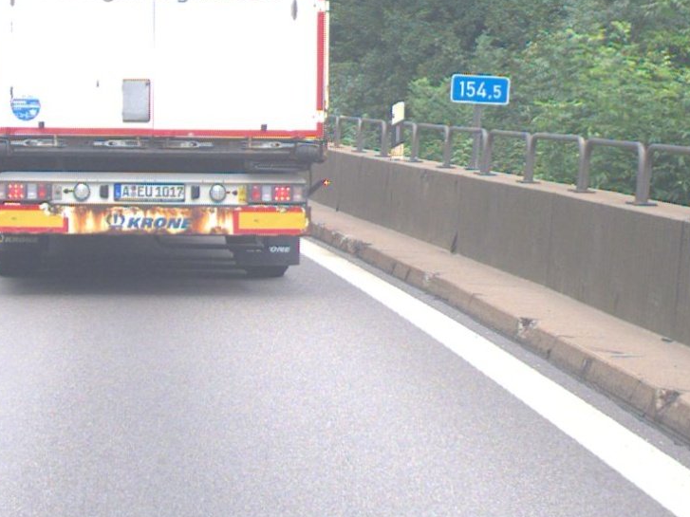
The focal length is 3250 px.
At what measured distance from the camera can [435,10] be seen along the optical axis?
74.6m

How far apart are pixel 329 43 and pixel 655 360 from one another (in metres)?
6.39

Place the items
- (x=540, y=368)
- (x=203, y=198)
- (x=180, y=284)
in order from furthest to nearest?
(x=180, y=284) → (x=203, y=198) → (x=540, y=368)

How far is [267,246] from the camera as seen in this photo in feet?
81.1

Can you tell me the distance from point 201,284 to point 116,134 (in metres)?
2.46

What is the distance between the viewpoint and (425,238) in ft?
98.4

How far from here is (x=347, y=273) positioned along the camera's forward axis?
87.0 feet

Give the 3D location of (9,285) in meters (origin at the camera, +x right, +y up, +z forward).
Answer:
(-2.55, -0.20, 24.64)

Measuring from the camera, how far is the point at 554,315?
66.4ft

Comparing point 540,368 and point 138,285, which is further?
point 138,285

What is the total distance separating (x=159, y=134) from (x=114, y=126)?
0.33 metres

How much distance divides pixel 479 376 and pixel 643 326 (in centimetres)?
241

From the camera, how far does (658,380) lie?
1597 centimetres

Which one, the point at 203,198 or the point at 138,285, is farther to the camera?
the point at 138,285

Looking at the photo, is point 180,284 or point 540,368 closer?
point 540,368

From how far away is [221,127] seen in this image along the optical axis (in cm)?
2299

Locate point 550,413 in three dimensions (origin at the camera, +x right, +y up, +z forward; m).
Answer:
(0.99, -0.74, 15.69)

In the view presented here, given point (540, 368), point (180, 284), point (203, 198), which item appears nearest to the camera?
point (540, 368)

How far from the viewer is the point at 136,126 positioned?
75.0 feet

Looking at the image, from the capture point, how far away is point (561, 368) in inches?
711

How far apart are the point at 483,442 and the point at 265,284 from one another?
35.6 feet

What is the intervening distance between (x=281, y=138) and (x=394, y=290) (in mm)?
2199

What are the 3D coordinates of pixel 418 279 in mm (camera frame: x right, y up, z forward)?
(575, -163, 25793)
